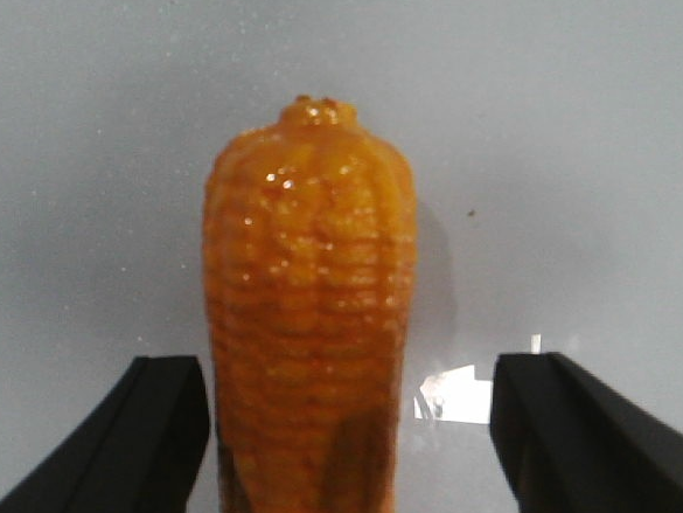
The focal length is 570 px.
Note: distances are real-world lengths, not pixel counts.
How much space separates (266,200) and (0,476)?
125mm

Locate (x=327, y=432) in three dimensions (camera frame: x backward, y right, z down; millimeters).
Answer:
(-106, -3, 32)

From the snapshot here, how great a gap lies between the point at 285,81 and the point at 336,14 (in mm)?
20

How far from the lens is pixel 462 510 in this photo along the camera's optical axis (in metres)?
0.159

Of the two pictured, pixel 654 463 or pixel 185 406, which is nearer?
pixel 654 463

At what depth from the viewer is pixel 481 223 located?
0.146 meters

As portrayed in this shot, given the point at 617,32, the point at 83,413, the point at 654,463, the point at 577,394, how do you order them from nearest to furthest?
the point at 654,463
the point at 577,394
the point at 617,32
the point at 83,413

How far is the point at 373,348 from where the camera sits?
106mm

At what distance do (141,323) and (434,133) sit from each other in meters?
0.091

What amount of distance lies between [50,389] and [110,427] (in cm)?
8.1

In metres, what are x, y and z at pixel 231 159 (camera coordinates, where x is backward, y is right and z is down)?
(-0.109, -0.021, -0.018)

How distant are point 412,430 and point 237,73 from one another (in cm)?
10.3

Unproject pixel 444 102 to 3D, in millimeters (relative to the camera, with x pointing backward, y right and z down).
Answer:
(-141, 25, -38)

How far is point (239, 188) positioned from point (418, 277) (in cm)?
6.0

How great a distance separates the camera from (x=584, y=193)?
0.144 metres

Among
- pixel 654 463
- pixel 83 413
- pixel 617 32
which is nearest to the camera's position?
pixel 654 463

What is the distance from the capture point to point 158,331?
15.4 cm

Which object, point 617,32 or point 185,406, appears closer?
point 185,406

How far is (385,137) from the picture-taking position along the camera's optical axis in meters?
0.143

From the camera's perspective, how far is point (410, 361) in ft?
0.501

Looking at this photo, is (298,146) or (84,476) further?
(298,146)

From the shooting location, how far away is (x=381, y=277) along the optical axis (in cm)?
10.4

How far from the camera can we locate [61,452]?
0.084 meters
